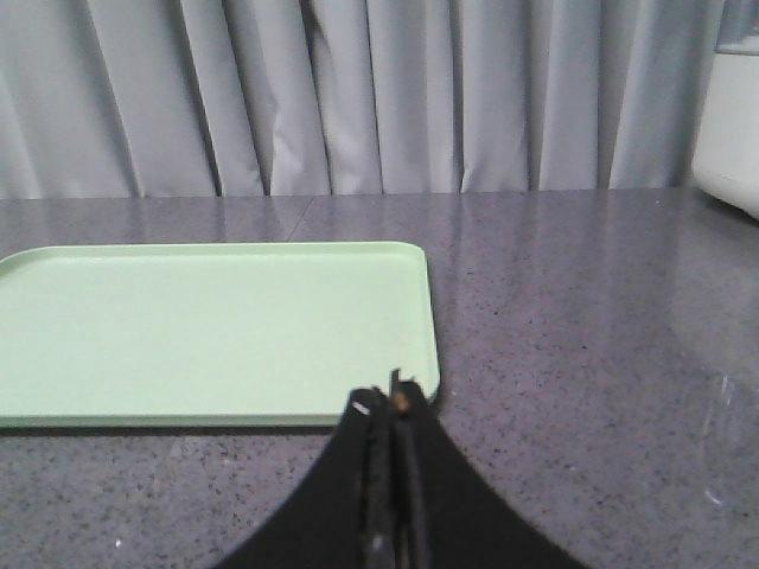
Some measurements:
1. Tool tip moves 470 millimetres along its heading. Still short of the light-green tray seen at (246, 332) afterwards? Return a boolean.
false
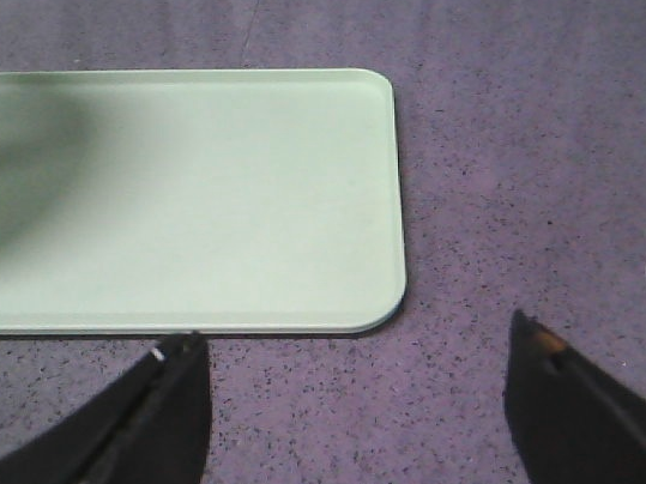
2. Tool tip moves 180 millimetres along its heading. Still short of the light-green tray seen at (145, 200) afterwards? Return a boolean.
true
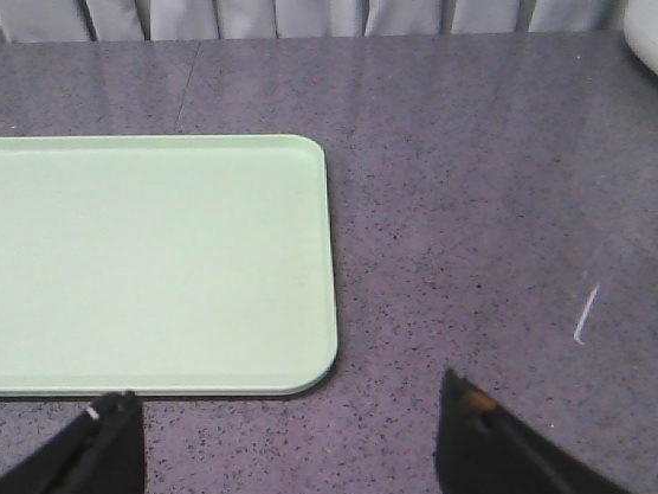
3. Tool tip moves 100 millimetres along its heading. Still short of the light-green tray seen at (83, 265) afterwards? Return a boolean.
true
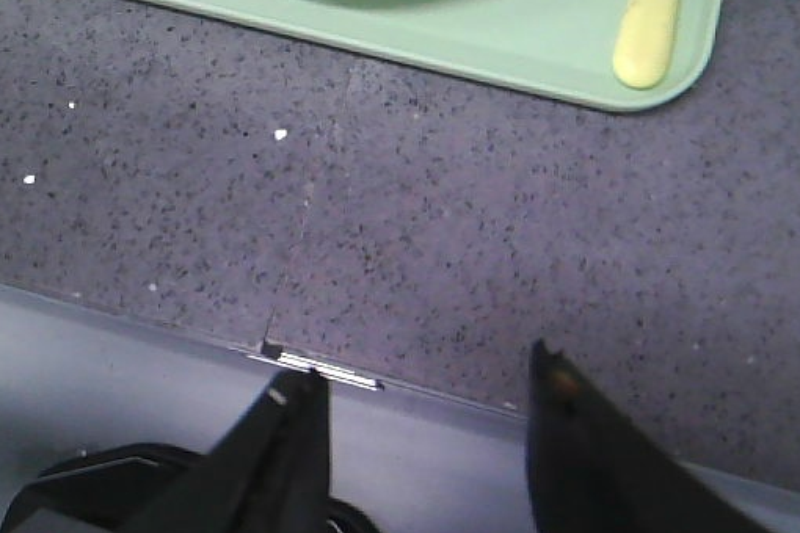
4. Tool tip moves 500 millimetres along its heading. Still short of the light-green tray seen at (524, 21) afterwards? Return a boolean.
false
